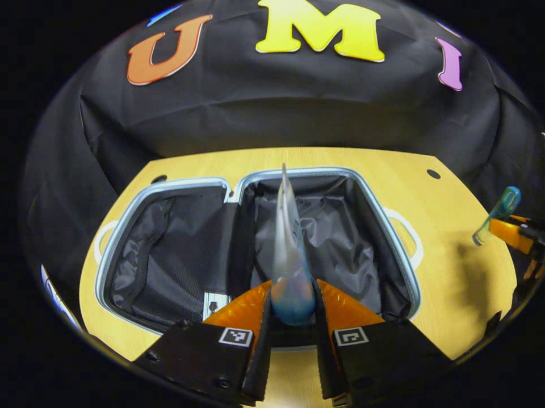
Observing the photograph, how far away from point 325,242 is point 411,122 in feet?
1.769

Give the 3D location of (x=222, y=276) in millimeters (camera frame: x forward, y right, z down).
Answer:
(176, -56, 88)

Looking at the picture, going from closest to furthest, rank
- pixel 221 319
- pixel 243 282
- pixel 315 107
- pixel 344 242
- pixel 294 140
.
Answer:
pixel 221 319 < pixel 243 282 < pixel 344 242 < pixel 315 107 < pixel 294 140

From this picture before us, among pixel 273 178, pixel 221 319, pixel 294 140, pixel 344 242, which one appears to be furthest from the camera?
pixel 294 140

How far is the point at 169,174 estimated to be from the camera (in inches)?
18.77

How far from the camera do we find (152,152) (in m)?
0.494

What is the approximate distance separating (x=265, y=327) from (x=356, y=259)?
0.662ft

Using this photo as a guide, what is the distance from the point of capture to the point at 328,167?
0.313 meters

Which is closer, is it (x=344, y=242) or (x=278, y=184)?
(x=344, y=242)

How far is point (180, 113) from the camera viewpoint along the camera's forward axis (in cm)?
40.6

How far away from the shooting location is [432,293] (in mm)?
168

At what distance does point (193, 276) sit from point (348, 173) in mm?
317

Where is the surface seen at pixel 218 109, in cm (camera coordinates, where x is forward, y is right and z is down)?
(41.1, -15.5, -29.0)

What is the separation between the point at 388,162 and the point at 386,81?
0.960ft

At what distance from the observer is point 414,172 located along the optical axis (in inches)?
16.23

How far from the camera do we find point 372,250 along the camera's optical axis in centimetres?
22.6

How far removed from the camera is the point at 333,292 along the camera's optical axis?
0.112 m

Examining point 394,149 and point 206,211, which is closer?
point 206,211

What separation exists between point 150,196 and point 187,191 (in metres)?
0.087

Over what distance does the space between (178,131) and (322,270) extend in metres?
0.548

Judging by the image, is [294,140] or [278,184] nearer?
[278,184]

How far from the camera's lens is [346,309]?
0.276 ft

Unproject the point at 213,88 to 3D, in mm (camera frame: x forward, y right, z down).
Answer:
(364, -169, -342)
